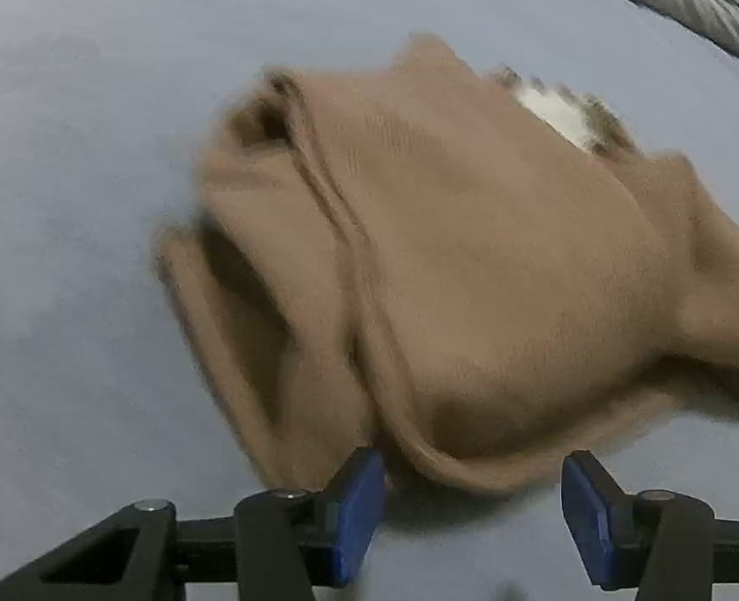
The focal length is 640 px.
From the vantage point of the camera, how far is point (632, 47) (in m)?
0.650

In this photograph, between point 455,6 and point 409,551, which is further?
point 455,6

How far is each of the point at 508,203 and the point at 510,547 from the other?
12.0cm

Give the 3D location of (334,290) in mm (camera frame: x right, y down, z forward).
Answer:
(-10, -3, 183)

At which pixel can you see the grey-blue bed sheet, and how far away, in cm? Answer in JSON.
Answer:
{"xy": [1, 152], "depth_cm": 25.1}

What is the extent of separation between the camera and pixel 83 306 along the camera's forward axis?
217mm

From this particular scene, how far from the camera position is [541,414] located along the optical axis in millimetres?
199

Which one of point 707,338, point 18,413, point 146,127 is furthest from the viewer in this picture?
point 146,127

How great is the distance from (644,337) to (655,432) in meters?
0.063

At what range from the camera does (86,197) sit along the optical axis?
25.1cm

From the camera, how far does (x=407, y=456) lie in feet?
0.585

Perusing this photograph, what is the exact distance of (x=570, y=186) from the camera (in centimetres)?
23.1

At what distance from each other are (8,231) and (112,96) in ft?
0.351

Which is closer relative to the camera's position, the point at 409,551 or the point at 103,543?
the point at 103,543

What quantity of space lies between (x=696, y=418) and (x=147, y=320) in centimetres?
24.9

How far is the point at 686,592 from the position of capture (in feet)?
0.217

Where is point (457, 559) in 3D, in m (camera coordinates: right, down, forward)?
(0.027, 0.084, 0.193)

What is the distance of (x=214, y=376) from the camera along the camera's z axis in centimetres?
20.9
